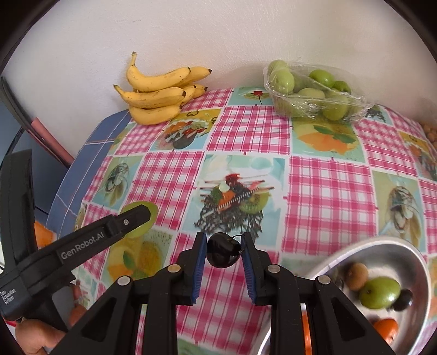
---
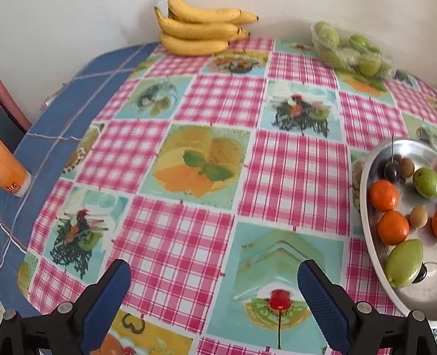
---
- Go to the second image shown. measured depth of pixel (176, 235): 217 mm.
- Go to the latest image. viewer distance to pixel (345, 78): 330 mm.
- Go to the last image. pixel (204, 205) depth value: 233 mm.
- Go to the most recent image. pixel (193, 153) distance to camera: 274 mm.
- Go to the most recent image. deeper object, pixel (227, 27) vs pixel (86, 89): Pixel (86, 89).
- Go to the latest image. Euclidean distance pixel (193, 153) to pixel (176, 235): 107 mm.
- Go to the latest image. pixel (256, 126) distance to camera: 287 mm.
